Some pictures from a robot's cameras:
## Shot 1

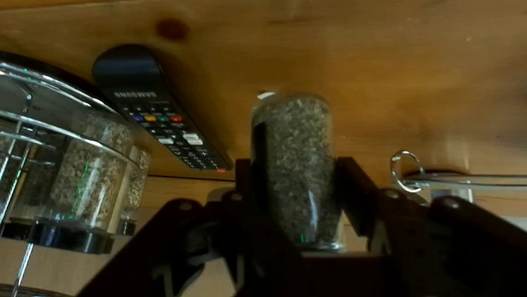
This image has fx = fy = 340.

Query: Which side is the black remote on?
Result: Left.
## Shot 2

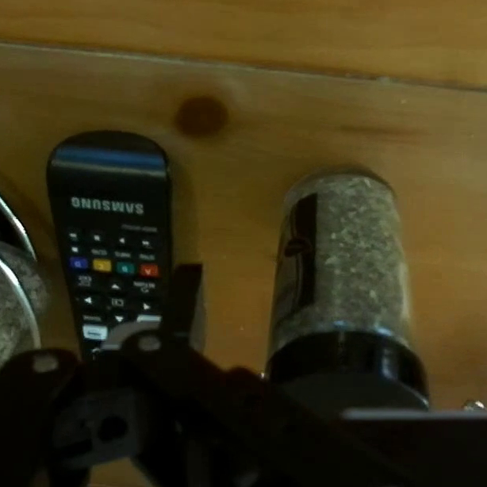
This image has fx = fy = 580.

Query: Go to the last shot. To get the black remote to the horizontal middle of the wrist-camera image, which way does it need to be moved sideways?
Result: Right.
